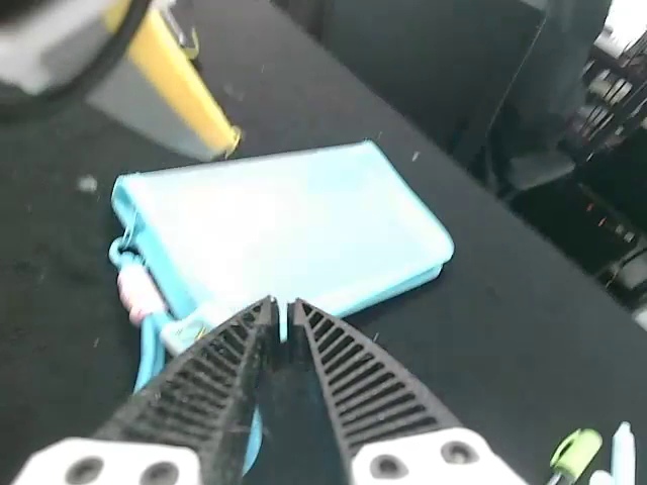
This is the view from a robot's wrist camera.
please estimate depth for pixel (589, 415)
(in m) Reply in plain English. Pixel (589, 415) appears at a camera distance of 0.306 meters.
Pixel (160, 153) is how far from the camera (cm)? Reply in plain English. Relative to the camera, pixel (160, 153) sits at a depth of 30.6 centimeters.
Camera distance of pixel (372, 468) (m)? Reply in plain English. From the viewpoint of this photo, pixel (372, 468) is 0.074 meters away.
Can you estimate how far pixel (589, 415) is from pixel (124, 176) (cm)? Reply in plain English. The segment joining pixel (124, 176) and pixel (589, 415) has a length of 33.8 centimeters.
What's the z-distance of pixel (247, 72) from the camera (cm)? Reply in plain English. In camera coordinates, pixel (247, 72) has a depth of 42.6 centimeters.
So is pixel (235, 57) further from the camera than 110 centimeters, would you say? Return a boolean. False
